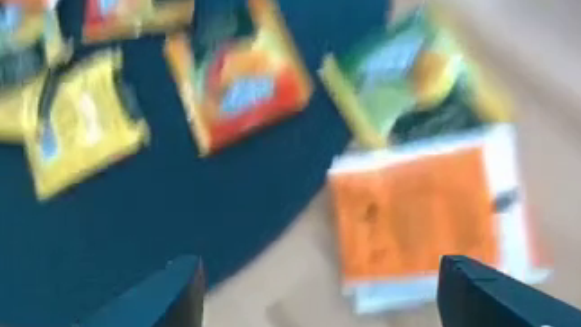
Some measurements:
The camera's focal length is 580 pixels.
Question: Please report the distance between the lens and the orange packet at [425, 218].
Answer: About 26.3 centimeters

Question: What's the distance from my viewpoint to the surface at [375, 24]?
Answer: About 31.2 centimeters

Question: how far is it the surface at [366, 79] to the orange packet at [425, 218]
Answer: About 7.9 centimeters

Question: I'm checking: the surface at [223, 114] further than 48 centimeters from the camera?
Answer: No

